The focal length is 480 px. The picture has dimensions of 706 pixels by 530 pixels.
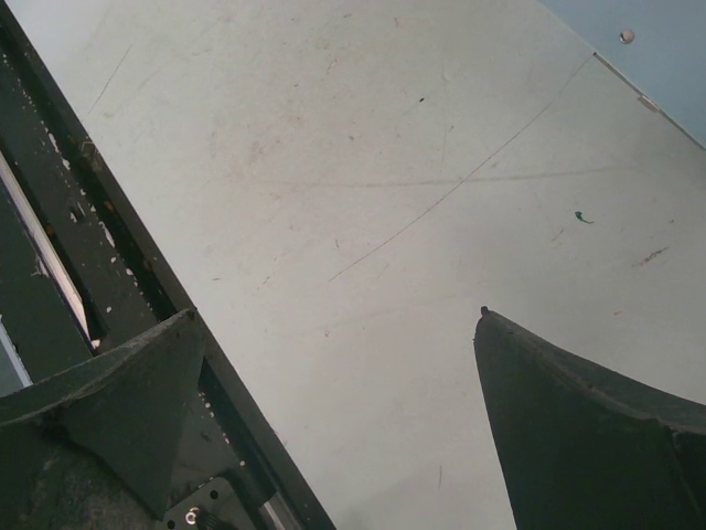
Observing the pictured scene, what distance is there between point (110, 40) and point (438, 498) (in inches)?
17.03

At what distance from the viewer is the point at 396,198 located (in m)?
0.329

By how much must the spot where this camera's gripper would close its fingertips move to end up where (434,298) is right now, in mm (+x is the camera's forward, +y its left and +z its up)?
(169, -59, -5)

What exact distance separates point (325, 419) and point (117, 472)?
0.247 meters

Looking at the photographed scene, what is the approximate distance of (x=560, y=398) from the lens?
90mm

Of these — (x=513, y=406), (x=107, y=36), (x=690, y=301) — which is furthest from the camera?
(x=107, y=36)

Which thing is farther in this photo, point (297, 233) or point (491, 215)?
point (297, 233)

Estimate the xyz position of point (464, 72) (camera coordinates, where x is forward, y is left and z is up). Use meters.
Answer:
(0.328, -0.077, 0.132)

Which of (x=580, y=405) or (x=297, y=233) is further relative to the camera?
(x=297, y=233)

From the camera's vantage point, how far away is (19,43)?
0.412 metres

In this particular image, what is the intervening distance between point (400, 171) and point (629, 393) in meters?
0.262

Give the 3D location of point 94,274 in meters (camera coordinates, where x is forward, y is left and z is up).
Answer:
(0.369, 0.204, -0.007)

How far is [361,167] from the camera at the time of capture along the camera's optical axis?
13.25 inches

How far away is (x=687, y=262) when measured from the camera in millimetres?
290

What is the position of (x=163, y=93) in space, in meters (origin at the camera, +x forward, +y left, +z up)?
(0.374, 0.151, 0.137)

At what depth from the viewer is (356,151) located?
33.8 centimetres

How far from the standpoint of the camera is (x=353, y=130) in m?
0.340

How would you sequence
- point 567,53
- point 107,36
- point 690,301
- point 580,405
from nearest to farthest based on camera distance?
point 580,405 < point 690,301 < point 567,53 < point 107,36

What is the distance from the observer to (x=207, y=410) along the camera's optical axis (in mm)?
341

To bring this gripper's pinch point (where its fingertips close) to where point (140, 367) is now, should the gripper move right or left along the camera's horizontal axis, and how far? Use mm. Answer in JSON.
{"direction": "left", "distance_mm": 40}

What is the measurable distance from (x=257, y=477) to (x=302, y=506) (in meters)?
0.037

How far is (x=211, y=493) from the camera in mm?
332

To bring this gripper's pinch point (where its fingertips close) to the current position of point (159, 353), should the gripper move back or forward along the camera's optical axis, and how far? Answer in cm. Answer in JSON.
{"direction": "back", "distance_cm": 4.0}

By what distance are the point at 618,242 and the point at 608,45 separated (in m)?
0.129

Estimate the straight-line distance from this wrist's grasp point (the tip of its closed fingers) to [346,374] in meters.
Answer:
0.185

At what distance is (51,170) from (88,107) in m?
0.061

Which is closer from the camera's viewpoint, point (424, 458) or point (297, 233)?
point (424, 458)
